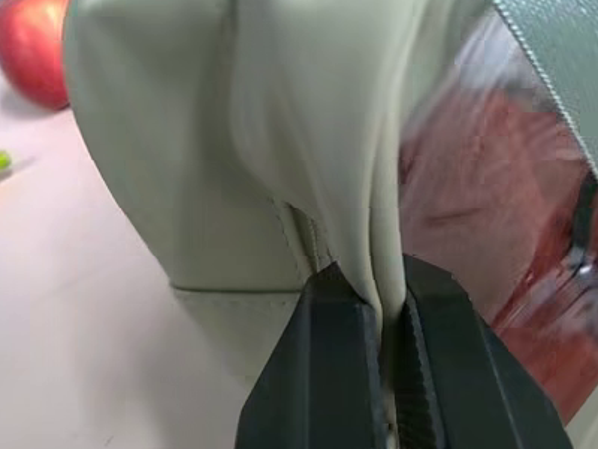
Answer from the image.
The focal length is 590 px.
* **pixel (455, 388) / pixel (328, 268) distance (millimeters):** 26
* **pixel (85, 355) / pixel (535, 395) distance (millimeters):** 207
* **pixel (512, 183) / pixel (355, 271) distance (millimeters):** 77
* **measured depth of pixel (85, 355) (millimeters):** 236
